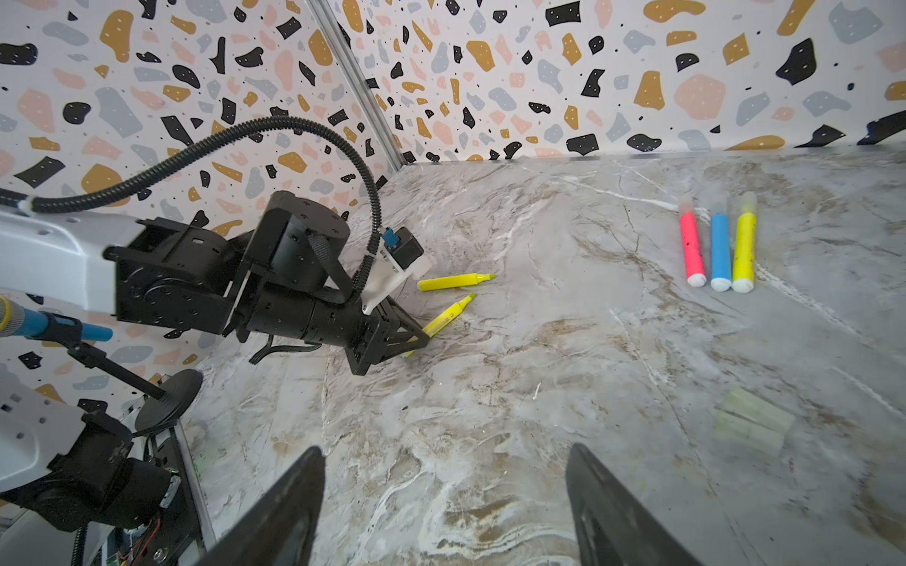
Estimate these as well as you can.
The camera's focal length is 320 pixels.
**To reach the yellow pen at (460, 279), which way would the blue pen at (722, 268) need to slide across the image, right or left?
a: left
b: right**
a: left

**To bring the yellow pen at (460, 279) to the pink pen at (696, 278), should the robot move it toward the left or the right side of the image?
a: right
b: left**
a: right

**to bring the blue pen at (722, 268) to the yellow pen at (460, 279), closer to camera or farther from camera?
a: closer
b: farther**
b: farther

